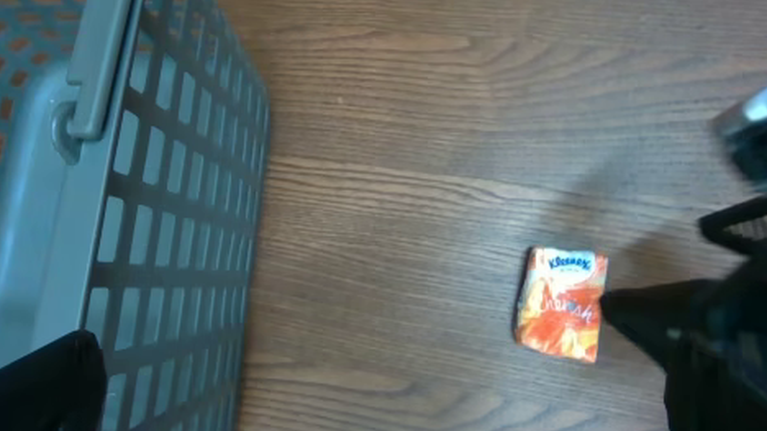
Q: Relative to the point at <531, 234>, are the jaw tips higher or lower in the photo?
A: lower
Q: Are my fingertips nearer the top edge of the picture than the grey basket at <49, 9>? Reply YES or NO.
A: NO
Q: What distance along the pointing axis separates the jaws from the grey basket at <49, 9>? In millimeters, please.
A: around 363 mm
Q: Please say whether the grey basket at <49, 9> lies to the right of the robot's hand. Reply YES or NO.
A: NO
